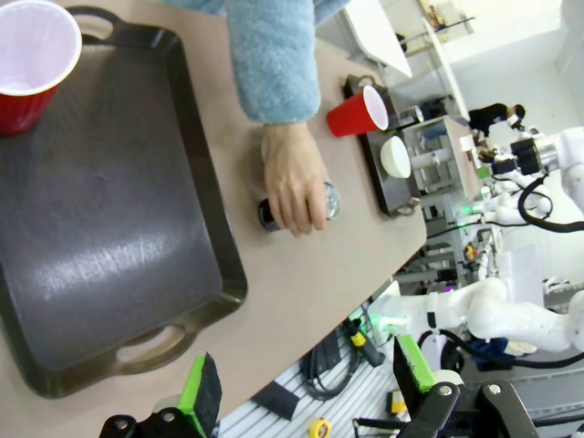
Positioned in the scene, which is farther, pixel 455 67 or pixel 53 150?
pixel 455 67

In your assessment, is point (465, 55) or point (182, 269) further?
point (465, 55)

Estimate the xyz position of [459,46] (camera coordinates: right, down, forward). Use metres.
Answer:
(2.676, -2.744, 4.055)

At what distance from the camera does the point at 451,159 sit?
8.015 ft

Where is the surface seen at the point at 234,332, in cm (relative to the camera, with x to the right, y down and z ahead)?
(-7.2, 15.3, 45.7)

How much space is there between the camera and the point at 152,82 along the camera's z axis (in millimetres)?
396

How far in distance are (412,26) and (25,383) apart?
18.771 feet

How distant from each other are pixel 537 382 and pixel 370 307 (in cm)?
298.3

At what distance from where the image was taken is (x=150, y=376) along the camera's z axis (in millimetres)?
329

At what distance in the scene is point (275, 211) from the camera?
1.528ft

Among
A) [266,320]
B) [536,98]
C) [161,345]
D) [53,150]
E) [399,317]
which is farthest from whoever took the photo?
[536,98]

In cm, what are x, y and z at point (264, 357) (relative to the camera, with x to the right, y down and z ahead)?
(-3.2, 20.6, 49.1)

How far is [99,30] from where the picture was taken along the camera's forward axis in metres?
0.324

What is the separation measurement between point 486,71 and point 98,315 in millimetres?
5671

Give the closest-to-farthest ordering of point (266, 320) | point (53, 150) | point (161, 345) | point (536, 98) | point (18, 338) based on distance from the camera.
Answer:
point (18, 338) < point (53, 150) < point (161, 345) < point (266, 320) < point (536, 98)

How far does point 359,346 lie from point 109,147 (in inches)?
36.38

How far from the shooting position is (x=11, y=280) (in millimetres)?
228

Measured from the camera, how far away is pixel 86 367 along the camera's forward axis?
272 mm

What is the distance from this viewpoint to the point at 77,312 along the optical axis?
0.278 metres

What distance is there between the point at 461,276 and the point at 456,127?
49.88 inches

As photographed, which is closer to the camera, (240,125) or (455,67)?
(240,125)

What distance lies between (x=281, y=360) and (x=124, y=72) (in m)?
0.493

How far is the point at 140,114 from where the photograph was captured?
14.87 inches
